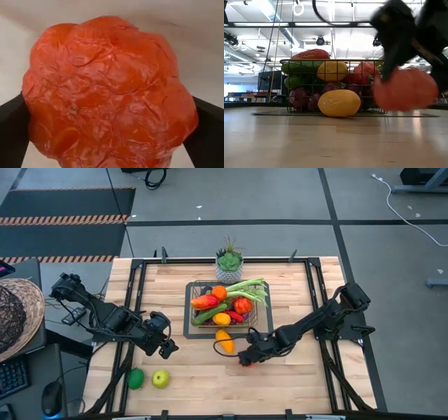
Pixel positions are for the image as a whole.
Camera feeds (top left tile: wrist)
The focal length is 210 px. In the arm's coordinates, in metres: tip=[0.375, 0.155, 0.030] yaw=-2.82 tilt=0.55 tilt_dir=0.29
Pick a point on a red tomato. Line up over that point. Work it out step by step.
Red tomato: pixel (106, 96)
Spot straight below the gripper: (105, 98)
Error right in the image ≈ 0.012 m
Error up in the image ≈ 0.016 m
Image right, in the arm's axes = (cos(yaw), sin(yaw)) = (cos(-2.82), sin(-2.82)) = (-0.949, -0.316)
Image up, in the arm's axes = (-sin(yaw), cos(yaw)) = (0.316, -0.949)
Move = error right · image right + error up · image up = 0.012 · (-0.949, -0.316) + 0.016 · (0.316, -0.949) = (-0.006, -0.019) m
Goal = tip + move = (0.375, 0.155) + (-0.006, -0.019) = (0.369, 0.136) m
Distance to move = √((-0.006)² + (-0.019)²) = 0.01992 m
Already lined up (within 0.02 m)? 0.01992 < 0.02, so yes
